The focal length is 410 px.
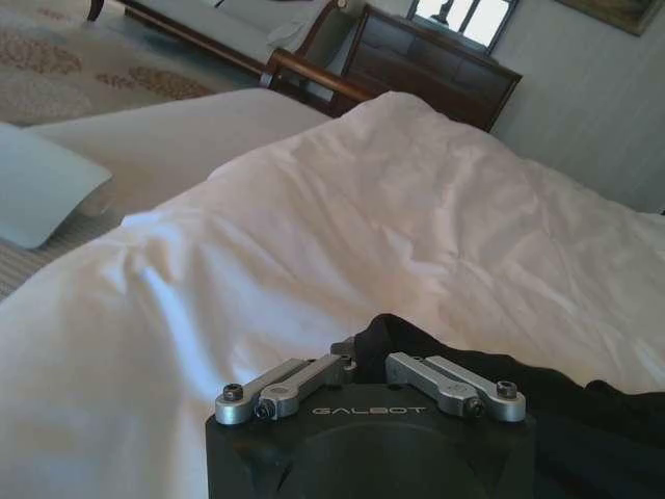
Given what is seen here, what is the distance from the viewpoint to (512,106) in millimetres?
3146

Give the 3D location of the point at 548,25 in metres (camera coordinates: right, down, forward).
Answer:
(1.511, -1.618, 2.877)

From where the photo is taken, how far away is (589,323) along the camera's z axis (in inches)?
19.02

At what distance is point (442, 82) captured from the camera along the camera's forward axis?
2782 mm

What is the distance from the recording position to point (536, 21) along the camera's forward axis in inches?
113.55

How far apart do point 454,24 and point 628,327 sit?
10.104ft

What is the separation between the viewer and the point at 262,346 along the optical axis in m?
0.274

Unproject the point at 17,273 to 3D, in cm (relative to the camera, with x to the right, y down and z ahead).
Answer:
(-35.0, 2.2, 44.9)

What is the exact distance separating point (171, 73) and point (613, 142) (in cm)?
323.6

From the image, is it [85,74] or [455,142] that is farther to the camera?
[85,74]

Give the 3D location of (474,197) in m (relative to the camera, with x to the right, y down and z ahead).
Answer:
(0.258, -0.106, 0.755)

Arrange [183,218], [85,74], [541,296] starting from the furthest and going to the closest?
[85,74]
[541,296]
[183,218]

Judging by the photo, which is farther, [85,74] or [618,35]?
[618,35]

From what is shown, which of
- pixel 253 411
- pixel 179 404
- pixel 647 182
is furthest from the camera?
pixel 647 182

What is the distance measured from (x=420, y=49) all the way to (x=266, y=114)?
1.905 metres

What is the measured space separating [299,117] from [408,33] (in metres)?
1.760

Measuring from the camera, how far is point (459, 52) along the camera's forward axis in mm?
2682

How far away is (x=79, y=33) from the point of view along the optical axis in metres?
2.652

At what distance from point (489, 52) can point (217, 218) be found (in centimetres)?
330.6

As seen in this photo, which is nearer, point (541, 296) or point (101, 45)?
point (541, 296)

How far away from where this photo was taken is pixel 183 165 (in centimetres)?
80.7

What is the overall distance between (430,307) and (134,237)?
26.2 centimetres

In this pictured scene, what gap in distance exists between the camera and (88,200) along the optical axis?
0.562 m
